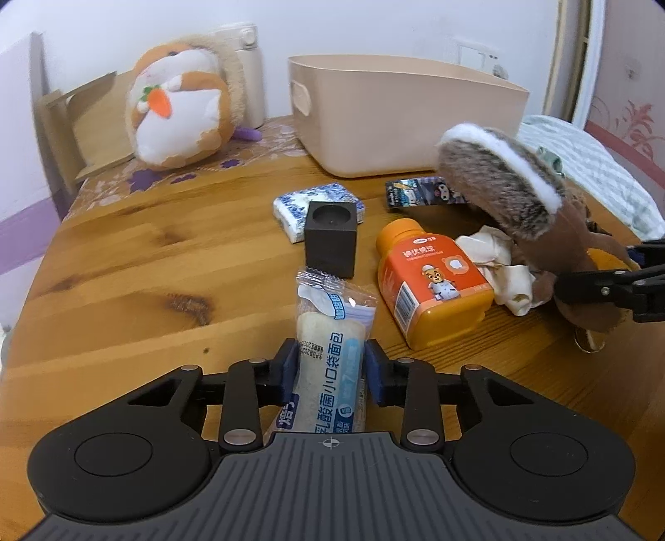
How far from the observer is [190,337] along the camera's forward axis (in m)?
0.18

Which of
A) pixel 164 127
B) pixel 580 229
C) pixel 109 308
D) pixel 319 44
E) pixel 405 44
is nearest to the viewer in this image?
pixel 580 229

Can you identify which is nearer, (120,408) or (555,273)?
(120,408)

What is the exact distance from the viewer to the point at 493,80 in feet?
1.16

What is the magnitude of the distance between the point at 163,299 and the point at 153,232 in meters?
0.09

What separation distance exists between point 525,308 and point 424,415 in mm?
152

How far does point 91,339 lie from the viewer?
16.8 centimetres

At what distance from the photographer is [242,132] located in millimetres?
404

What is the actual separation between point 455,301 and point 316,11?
0.52m

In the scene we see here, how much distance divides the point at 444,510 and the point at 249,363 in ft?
0.26

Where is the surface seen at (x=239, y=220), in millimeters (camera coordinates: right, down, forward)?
(-82, -46, 265)

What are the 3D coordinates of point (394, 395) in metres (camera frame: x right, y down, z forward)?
(0.021, 0.042, 0.099)

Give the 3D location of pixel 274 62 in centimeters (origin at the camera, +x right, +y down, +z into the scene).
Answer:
(-9.8, -35.5, 43.2)

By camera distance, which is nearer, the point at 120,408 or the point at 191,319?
the point at 120,408

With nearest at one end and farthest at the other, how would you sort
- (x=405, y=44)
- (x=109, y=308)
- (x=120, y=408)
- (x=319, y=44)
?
(x=120, y=408)
(x=109, y=308)
(x=319, y=44)
(x=405, y=44)

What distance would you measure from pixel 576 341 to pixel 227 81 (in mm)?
437

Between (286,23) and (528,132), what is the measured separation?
52.4cm

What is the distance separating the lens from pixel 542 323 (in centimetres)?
18.3

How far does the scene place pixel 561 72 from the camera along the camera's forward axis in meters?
0.57

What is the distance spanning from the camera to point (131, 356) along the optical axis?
0.16 m

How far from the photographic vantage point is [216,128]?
0.31 meters

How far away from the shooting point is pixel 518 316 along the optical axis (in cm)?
18.8

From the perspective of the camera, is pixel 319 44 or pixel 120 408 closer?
pixel 120 408
